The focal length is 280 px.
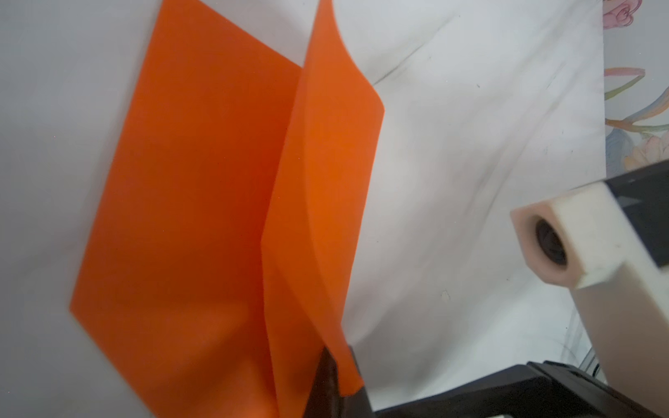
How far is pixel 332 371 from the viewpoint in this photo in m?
0.080

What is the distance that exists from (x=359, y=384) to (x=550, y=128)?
335mm

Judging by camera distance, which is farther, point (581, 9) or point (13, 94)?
point (581, 9)

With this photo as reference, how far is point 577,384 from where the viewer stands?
11.6cm

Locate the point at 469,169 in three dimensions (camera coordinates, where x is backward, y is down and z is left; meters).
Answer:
(-0.198, -0.027, -0.098)

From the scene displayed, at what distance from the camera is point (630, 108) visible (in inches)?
17.60

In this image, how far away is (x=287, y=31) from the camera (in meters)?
0.114

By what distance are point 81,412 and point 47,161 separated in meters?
0.066

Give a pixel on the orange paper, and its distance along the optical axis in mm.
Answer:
(185,179), 90 mm

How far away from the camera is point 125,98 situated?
8.4 centimetres

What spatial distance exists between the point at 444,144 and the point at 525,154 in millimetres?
130

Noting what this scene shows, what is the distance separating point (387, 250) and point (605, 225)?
3.42 inches

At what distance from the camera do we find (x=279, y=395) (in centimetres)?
10.4

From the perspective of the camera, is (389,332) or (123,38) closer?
(123,38)

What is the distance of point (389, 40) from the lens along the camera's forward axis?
14.9 centimetres

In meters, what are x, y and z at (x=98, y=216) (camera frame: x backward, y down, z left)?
(-0.081, 0.002, 0.068)

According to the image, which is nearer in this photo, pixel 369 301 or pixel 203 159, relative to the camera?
pixel 203 159

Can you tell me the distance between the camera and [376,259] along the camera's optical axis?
0.479 feet
